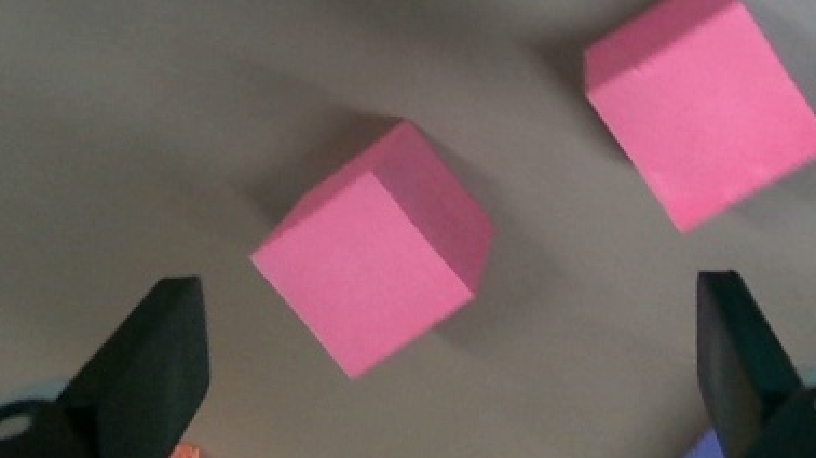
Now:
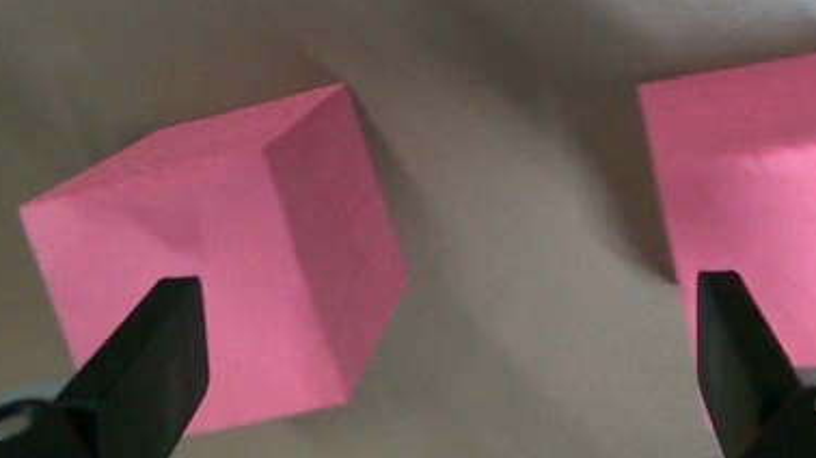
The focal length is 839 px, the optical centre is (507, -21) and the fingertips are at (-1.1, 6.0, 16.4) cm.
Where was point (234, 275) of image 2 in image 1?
[387, 251]
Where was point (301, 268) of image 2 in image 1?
[426, 239]
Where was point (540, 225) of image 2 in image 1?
[557, 160]
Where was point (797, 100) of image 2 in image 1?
[666, 24]
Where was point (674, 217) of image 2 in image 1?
[612, 122]
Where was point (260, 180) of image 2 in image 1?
[380, 193]
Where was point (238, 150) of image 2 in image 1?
[361, 180]
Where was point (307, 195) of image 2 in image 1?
[409, 192]
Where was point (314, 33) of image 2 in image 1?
[374, 96]
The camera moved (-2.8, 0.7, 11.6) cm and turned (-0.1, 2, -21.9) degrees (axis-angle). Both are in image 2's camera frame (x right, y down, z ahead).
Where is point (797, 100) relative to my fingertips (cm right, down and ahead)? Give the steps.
Match in image 1: (666, 24)
Lens distortion: small
Without the rotation = (666, 24) rotated by (0.1, -2, 21.9) degrees = (609, 73)
Shift in x = 609 - 797 = -188 px
Pixels from centre = 609 - 507 = 102 px
Depth = (focal length × move right - pixels from centre × move ahead) / shift = (839 × (-2.8) - 102 × 11.6) / (-188) = (-2349.2 - 1183.2) / (-188) = -3532.4 / (-188) = 18.8 cm
Right of the camera = (x - centre x) × depth / focal length = (797 - 507) × 18.8 / 839 = 6.5 cm
Down from the camera = (y - centre y) × depth / focal length = (100 - (-21)) × 18.8 / 839 = 2.7 cm
From the fingertips = (right, down, depth) - fingertips = (6.5, 2.7, 18.8) - (-1.1, 6.0, 16.4) = (7.6, -3.3, 2.4) cm
Between the fingers? no
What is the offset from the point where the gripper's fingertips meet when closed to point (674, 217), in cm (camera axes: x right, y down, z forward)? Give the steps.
Match in image 1: (612, 122)
Lens distortion: small
Without the rotation = (612, 122) rotated by (0.1, -2, 21.9) degrees = (523, 143)
Shift in x = 523 - 674 = -151 px
Pixels from centre = 523 - 507 = 16 px
Depth = (focal length × move right - pixels from centre × move ahead) / shift = (839 × (-2.8) - 16 × 11.6) / (-151) = (-2349.2 - 185.6) / (-151) = -2534.8 / (-151) = 16.8 cm
Right of the camera = (x - centre x) × depth / focal length = (674 - 507) × 16.8 / 839 = 3.3 cm
Down from the camera = (y - centre y) × depth / focal length = (217 - (-21)) × 16.8 / 839 = 4.8 cm
From the fingertips = (right, down, depth) - fingertips = (3.3, 4.8, 16.8) - (-1.1, 6.0, 16.4) = (4.4, -1.2, 0.4) cm
Between the fingers? maybe
